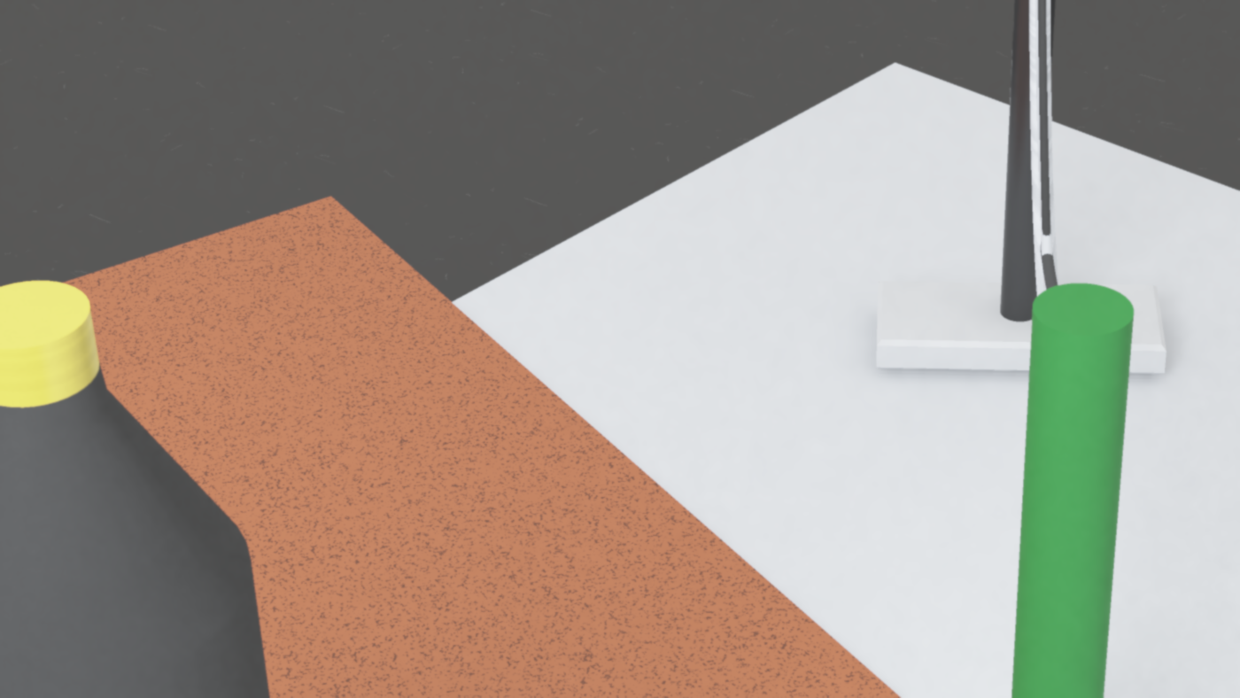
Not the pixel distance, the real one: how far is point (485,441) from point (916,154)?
0.32 m
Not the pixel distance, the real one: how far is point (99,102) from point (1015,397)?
1.78 m
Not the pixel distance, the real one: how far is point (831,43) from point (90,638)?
2.23 m
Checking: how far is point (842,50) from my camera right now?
2.79 m
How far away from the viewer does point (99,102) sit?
2.75 m
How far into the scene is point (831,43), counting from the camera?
2.80 m
